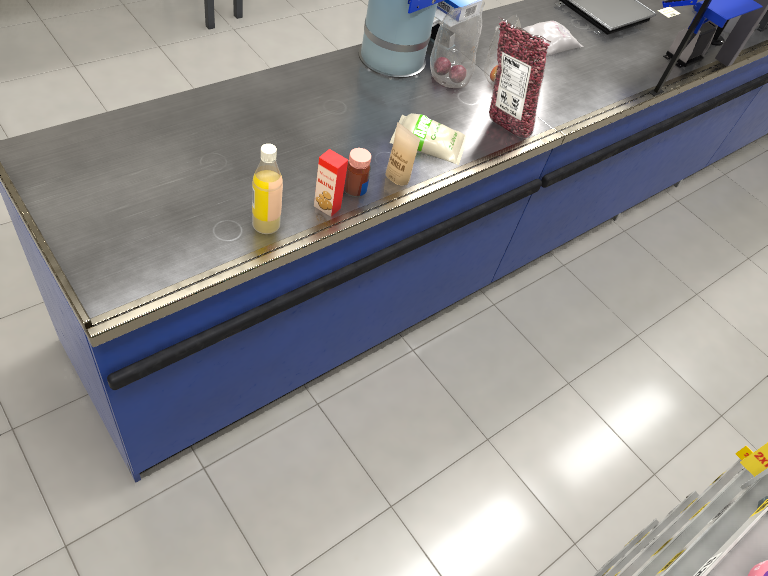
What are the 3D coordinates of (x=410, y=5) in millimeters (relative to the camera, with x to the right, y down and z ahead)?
(79, -845, 1979)

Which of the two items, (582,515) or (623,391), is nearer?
(582,515)

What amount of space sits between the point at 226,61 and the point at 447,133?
205.5cm

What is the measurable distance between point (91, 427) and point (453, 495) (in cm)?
125.3

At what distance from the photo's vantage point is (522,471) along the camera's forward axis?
238.8cm

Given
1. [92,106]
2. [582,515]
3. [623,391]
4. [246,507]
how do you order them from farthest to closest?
[92,106]
[623,391]
[582,515]
[246,507]

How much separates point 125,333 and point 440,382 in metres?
1.36

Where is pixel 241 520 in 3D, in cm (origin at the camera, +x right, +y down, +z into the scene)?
(-45.7, 74.6, 212.4)

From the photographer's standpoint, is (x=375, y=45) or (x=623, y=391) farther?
(x=623, y=391)

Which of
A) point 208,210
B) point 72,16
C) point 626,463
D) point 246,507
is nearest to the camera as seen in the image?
point 208,210

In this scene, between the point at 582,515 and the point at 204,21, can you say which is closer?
the point at 582,515

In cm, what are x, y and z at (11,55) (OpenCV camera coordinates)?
(-188.5, -117.6, 334.9)

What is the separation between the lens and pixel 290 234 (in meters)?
1.72

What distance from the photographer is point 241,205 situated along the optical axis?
1.75 m

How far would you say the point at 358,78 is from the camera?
2.19m

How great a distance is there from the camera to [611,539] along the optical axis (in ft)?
7.49

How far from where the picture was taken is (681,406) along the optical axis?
8.782ft

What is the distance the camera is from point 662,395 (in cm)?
269.5

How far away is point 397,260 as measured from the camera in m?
2.11

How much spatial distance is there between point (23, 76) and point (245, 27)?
1.22 m

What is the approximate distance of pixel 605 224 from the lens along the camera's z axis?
328.3cm

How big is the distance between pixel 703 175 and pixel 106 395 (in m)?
3.29

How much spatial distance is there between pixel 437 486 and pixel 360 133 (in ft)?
4.01
